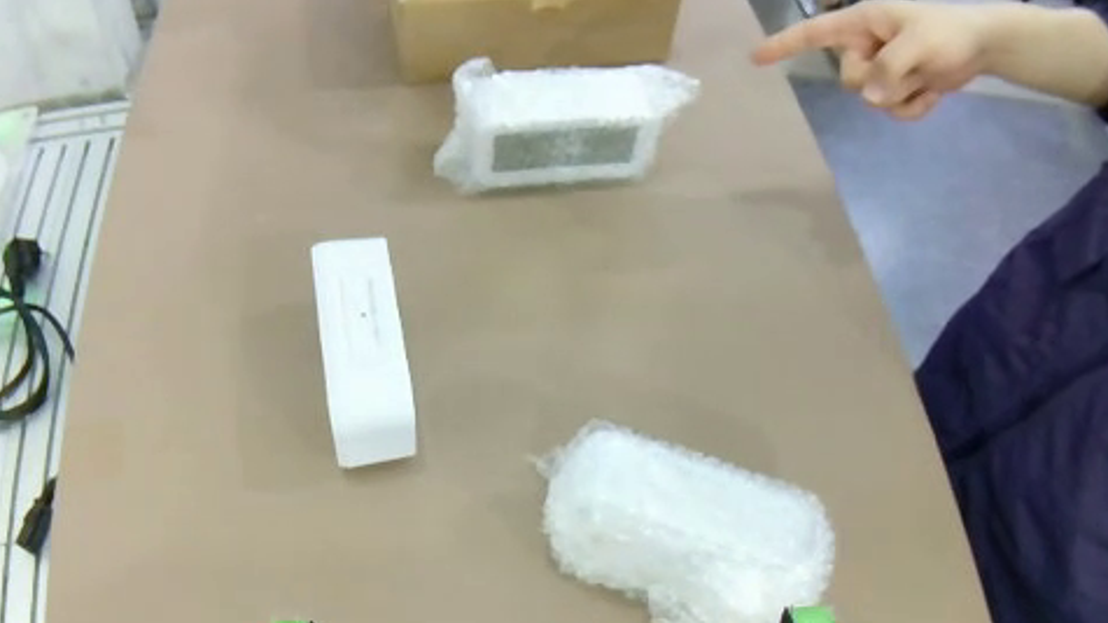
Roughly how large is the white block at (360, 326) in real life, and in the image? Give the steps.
Actual span ≈ 13.6 cm
Endpoints: (349, 241), (378, 461)
Apparent span = sqrt((378 - 349)^2 + (461 - 241)^2) = 222 px
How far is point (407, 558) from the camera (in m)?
0.490
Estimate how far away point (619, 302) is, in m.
0.592
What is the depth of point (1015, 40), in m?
0.503
